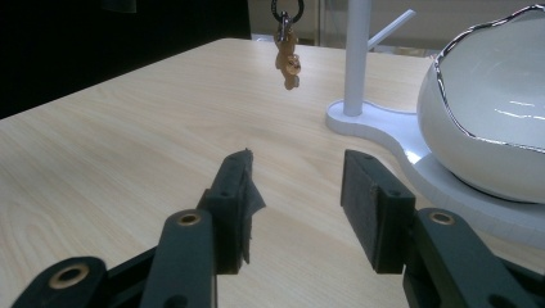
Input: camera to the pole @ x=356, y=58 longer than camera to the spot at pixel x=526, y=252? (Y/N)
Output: Y
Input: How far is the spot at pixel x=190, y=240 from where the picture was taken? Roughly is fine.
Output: About 0.06 m from the camera.
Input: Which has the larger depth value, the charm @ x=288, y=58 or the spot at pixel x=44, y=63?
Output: The more distant is the spot at pixel x=44, y=63.
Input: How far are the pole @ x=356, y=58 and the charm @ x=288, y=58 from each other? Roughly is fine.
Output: The distance is about 0.07 m.
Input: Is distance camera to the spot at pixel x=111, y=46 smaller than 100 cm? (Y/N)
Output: Y
